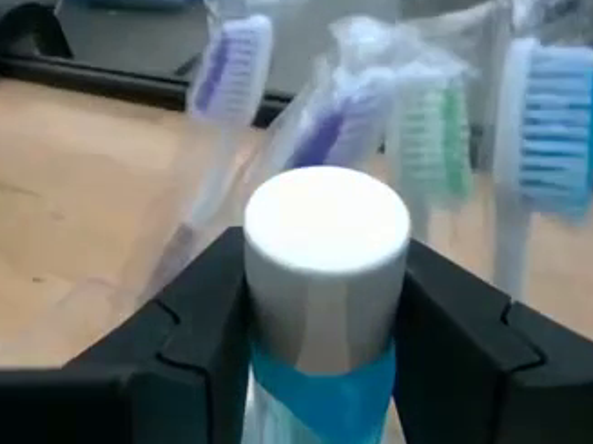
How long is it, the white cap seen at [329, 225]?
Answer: 3.0 cm
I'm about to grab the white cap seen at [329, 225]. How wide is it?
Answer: 2.1 cm
